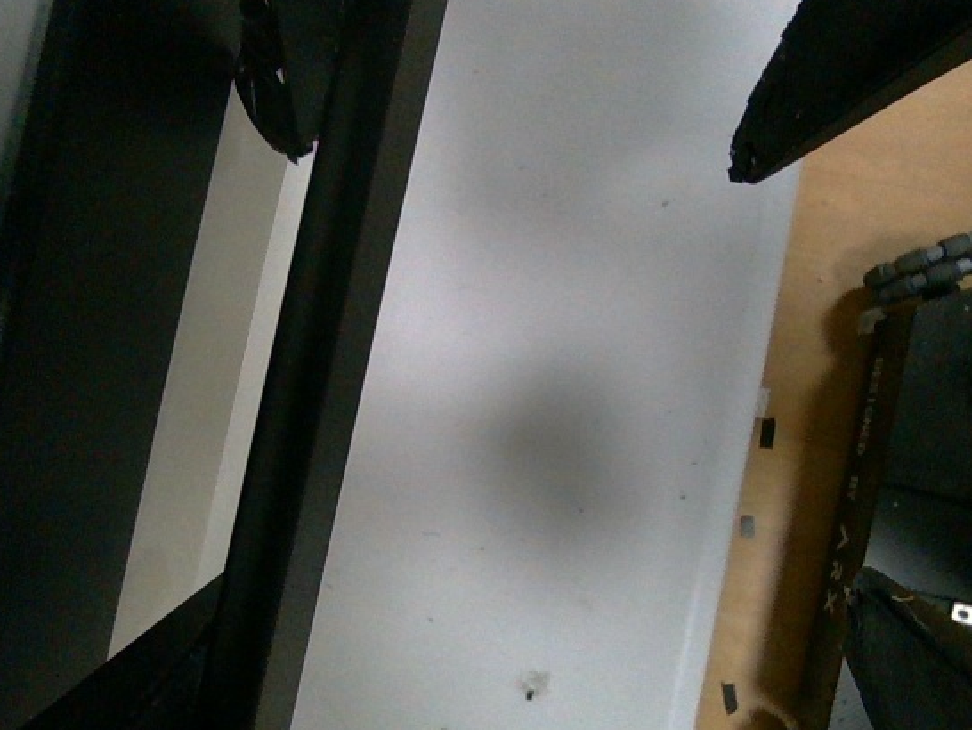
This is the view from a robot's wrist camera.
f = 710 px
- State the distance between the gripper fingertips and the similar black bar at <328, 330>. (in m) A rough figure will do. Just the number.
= 0.05
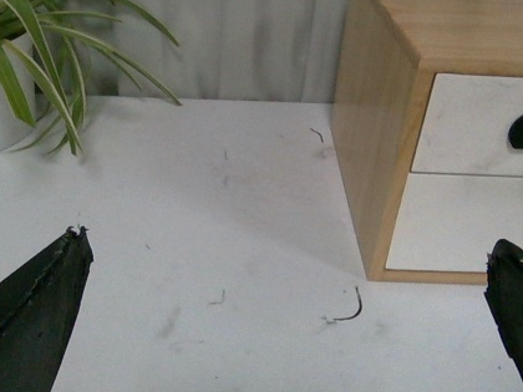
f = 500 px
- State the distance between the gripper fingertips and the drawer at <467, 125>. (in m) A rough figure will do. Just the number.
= 0.29
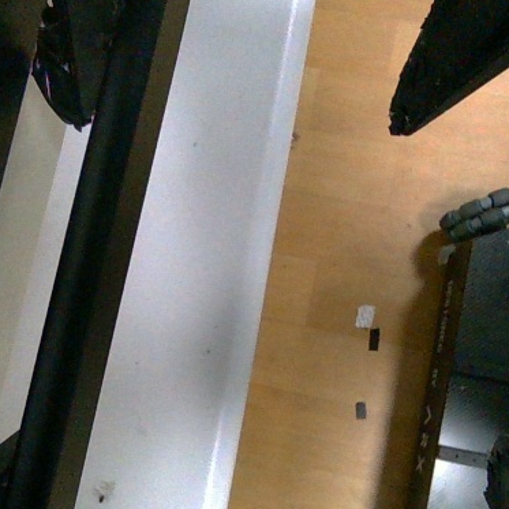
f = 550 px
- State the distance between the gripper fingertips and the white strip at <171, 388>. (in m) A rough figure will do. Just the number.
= 0.15
